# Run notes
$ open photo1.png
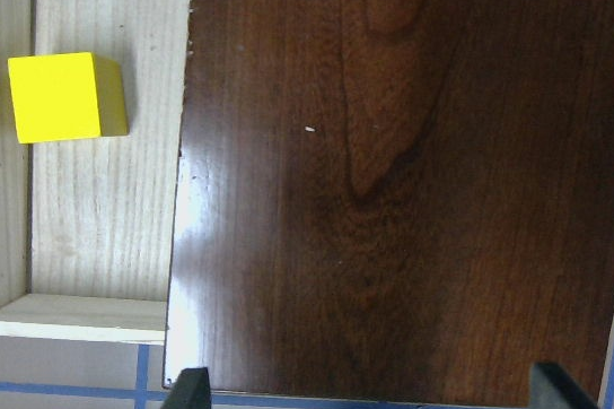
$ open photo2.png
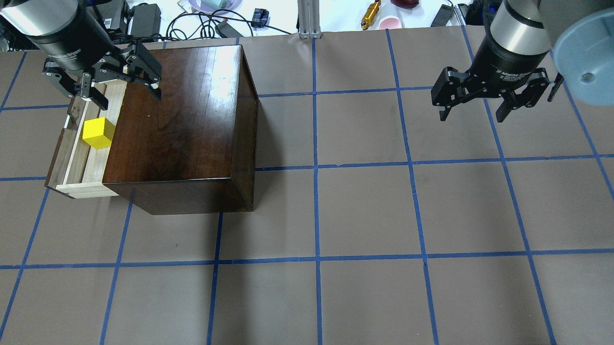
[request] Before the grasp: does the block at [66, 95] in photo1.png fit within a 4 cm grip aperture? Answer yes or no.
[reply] No
